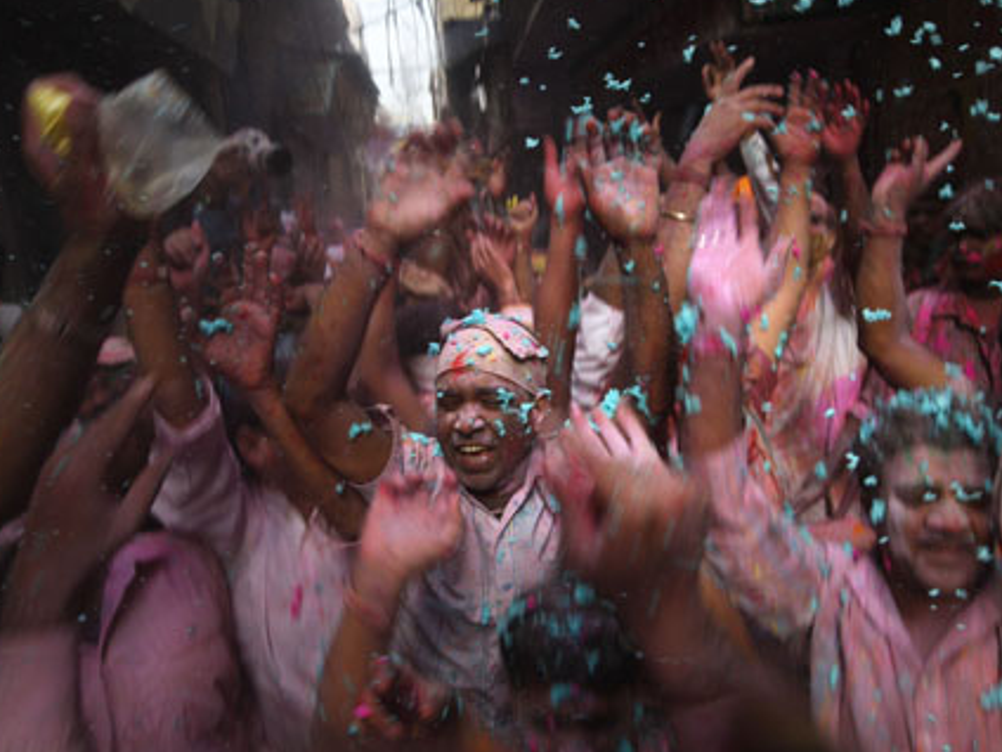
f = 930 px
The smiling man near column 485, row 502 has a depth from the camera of 1.31 m.
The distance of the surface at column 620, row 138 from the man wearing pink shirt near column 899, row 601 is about 0.89 m.
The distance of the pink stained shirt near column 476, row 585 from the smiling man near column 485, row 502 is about 0.12 m.
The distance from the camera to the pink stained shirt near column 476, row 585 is 1.27 m.
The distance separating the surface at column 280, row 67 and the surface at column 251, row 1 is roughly 0.12 m.
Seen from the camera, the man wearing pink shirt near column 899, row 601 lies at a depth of 1.16 m.
